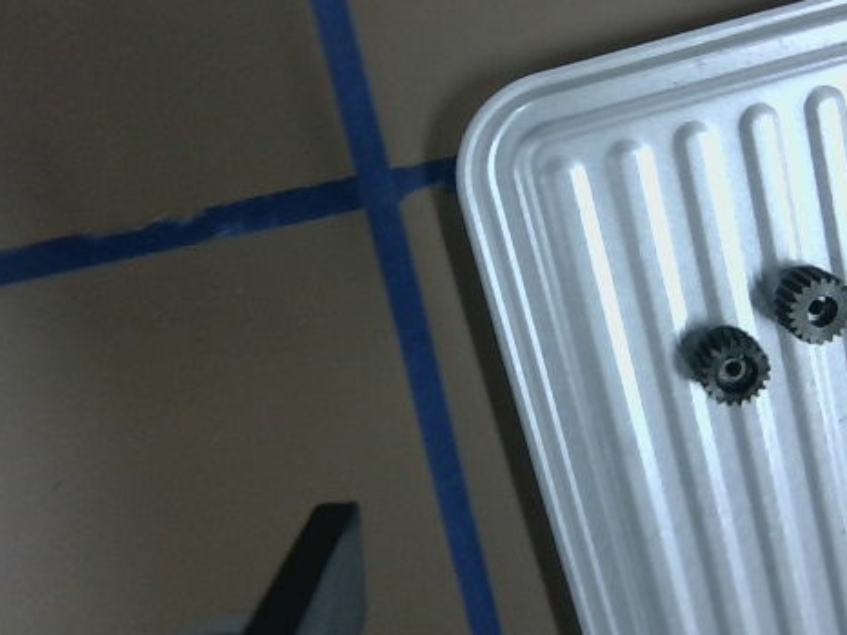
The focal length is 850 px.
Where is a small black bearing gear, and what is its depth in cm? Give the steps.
Pixel: (813, 299)
Edge pixels: (797, 335), (828, 273)
Span in the image = sqrt((828 - 797)**2 + (335 - 273)**2) = 69 px
Actual span ~ 2.1 cm
Distance from the camera = focal length * actual span / span in the image = 850 * 2.1 / 69 = 25.9 cm
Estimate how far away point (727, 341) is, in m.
0.259
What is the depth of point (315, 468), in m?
0.264
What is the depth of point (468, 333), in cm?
25.9
